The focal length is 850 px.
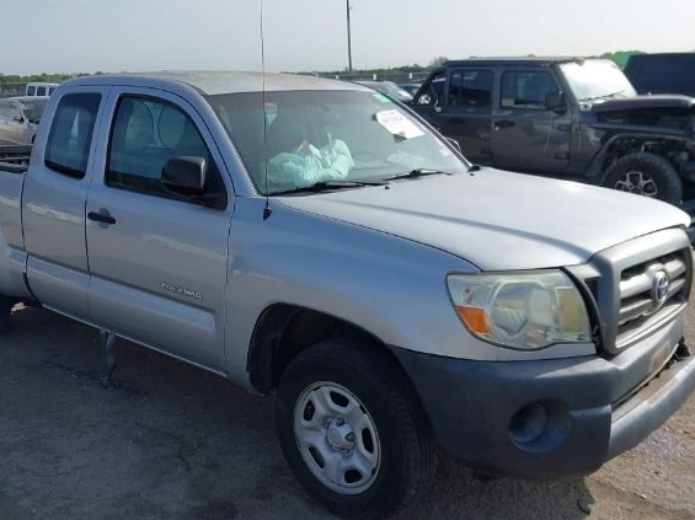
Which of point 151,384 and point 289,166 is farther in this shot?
point 151,384

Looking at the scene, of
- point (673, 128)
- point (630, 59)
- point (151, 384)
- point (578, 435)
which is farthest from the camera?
point (630, 59)

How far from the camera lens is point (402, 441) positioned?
330 cm

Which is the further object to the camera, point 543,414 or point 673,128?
point 673,128

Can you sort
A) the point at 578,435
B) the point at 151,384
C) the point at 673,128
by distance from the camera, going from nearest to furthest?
1. the point at 578,435
2. the point at 151,384
3. the point at 673,128

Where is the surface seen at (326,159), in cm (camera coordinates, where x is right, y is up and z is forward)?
(-11, 51, 430)

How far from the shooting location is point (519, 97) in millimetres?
10690

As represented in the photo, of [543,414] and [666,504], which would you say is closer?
[543,414]

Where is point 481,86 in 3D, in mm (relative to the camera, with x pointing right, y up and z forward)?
(1712, 2230, 11072)

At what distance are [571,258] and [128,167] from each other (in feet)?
7.90

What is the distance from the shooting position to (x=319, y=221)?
358cm

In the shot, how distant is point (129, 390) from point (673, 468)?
299cm

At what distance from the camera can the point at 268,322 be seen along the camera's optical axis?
3.79m

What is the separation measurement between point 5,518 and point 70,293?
1.58 m

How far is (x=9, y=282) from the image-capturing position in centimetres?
540

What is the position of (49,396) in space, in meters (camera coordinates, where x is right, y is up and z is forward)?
(-1.79, -0.82, 4.97)

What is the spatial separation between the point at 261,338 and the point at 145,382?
5.41ft

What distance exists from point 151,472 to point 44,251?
1.70 meters

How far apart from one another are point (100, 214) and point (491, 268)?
2.34 meters

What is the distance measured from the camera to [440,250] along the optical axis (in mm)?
3224

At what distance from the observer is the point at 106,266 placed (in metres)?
4.55

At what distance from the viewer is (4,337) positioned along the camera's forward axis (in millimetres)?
6050

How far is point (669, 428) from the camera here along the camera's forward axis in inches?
181
